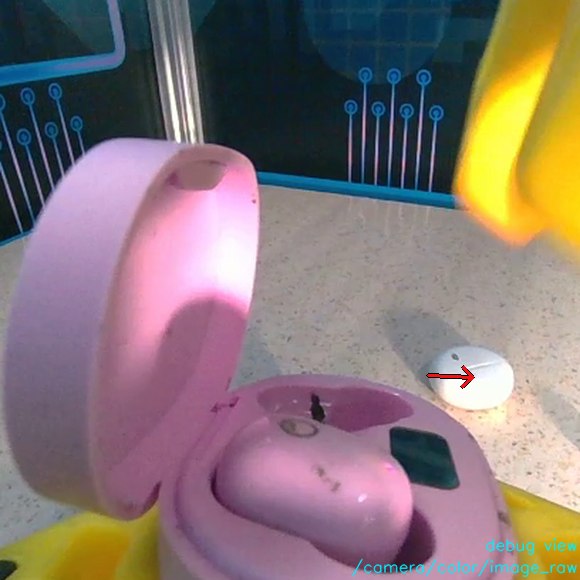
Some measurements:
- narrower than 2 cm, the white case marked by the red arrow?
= no
